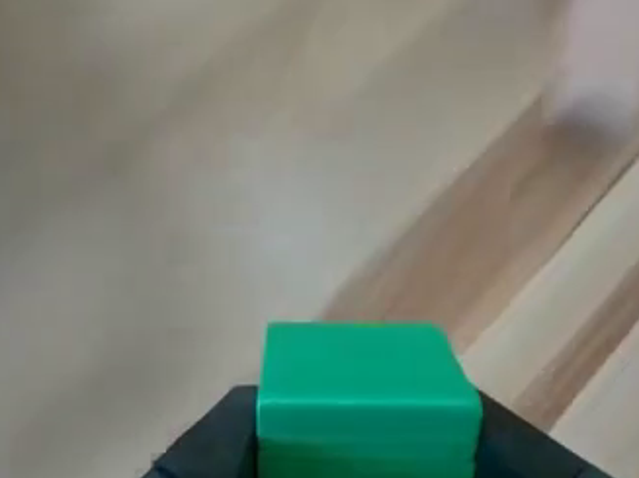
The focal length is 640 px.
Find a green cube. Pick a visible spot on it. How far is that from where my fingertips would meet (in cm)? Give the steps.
Where the fingertips would meet: at (354, 421), depth ≈ 11.0 cm
Green cube: at (366, 398), depth ≈ 8.3 cm
Ahead = object depth - fingertip depth = 8.3 - 11.0 = -2.7 cm
Right of the fingertips ≈ -0.1 cm
Down from the fingertips ≈ -0.7 cm
Total distance = sqrt(ahead^2 + right^2 + down^2) = sqrt((-2.7)^2 + (-0.1)^2 + (-0.7)^2) = 2.8 cm
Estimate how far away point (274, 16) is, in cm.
17.8
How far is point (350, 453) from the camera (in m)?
0.08
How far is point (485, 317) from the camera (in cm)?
20.5
